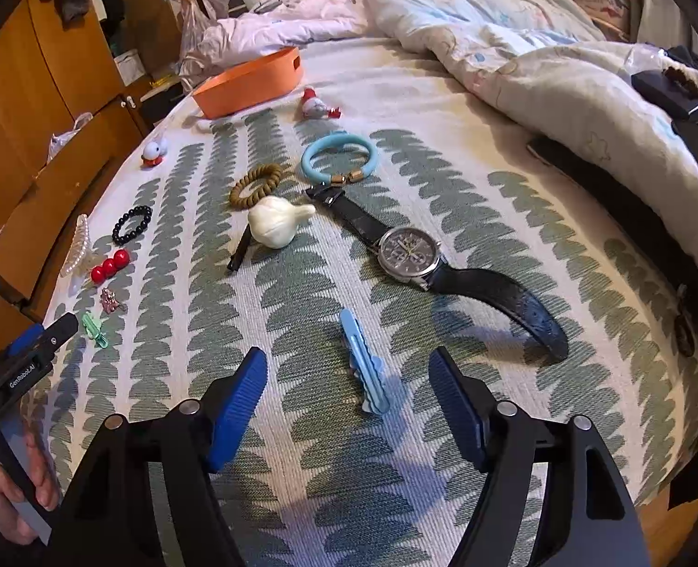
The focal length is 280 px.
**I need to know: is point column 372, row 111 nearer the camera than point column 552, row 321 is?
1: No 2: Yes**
1: No

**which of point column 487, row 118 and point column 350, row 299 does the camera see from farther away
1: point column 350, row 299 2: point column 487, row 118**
2: point column 487, row 118

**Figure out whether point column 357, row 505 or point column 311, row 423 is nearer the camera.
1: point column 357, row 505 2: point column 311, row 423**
1: point column 357, row 505

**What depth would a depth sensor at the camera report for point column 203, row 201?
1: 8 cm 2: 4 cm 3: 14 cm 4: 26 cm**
4: 26 cm

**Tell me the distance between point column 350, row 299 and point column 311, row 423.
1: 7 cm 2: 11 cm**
1: 7 cm

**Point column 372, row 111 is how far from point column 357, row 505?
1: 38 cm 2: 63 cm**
1: 38 cm

